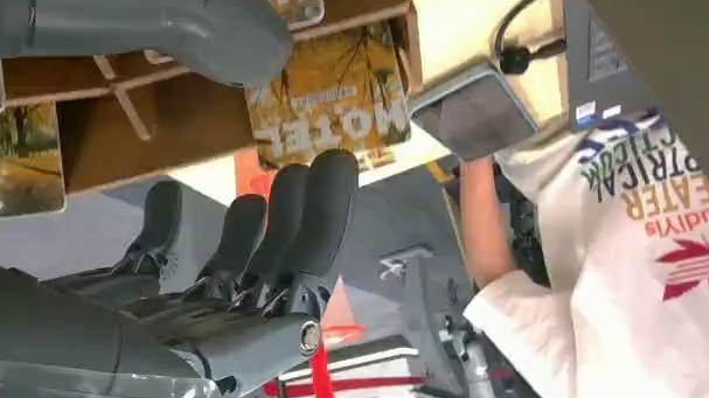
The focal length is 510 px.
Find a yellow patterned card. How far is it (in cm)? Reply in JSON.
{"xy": [329, 106], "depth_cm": 18.3}
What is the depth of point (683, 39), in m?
0.23
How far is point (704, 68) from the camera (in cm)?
21.9
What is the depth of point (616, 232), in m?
0.74
